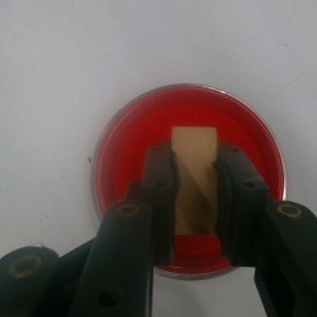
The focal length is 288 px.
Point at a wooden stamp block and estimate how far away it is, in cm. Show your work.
Position in the image: (195, 172)
Opposite edges: (193, 127), (193, 234)
Span in the image = 234 - 127 = 107 px
True span ~ 3.3 cm
Distance = focal length * true span / span in the image = 288 * 3.3 / 107 = 8.9 cm
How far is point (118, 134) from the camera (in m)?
0.119
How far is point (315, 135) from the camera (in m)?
0.138
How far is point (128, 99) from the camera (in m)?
0.137
